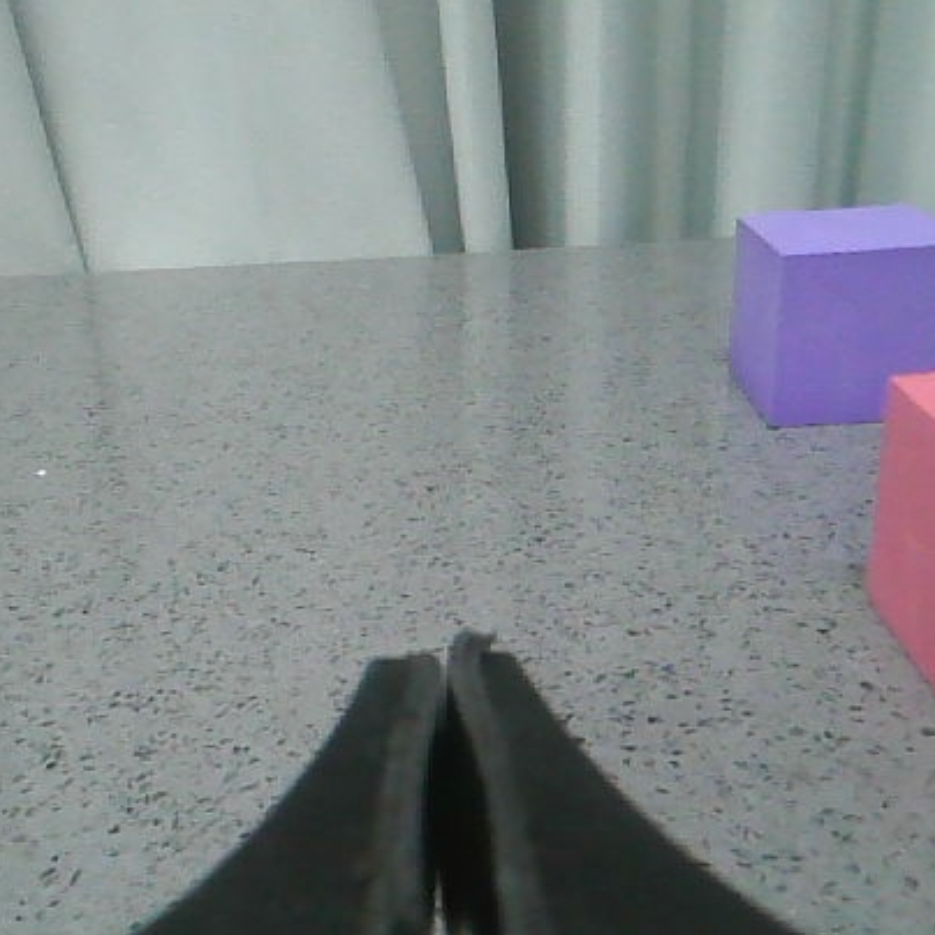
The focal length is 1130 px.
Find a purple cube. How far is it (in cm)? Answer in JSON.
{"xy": [848, 295], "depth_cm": 36.3}
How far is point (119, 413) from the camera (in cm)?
43.7
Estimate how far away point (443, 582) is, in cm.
30.4
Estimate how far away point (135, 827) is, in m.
0.23
